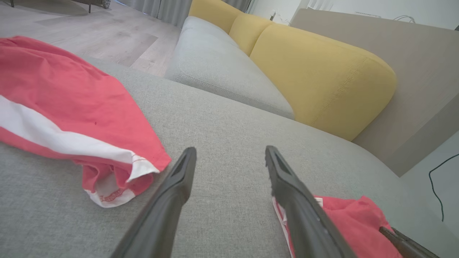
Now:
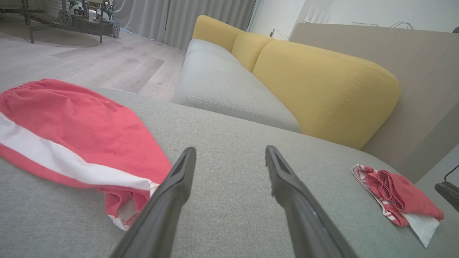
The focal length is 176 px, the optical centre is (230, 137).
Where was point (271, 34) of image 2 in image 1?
[271, 18]
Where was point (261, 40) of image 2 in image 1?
[261, 23]
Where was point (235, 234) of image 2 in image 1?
[225, 216]
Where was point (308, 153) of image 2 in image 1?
[302, 140]
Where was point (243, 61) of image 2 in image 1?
[241, 43]
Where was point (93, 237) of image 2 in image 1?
[67, 213]
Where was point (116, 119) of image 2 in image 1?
[99, 87]
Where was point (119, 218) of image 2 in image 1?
[96, 193]
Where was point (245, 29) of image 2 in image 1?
[245, 10]
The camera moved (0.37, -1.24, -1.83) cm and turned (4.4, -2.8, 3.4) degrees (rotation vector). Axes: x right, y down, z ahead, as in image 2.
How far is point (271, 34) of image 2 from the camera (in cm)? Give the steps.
Match in image 1: (271, 18)
Lens distortion: small
Corrected for the turn = (271, 18) rotated by (-4.4, 2.8, -3.4) degrees = (271, 33)
Disparity in y = 33 - 34 = -1 px, too small to triangulate
Estimated depth ≈ 216.2 cm
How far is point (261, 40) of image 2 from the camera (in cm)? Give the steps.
Match in image 1: (261, 23)
Lens distortion: small
Corrected for the turn = (261, 23) rotated by (-4.4, 2.8, -3.4) degrees = (262, 39)
Disparity in x = 262 - 261 = 1 px, too small to triangulate
Estimated depth ≈ 163.9 cm
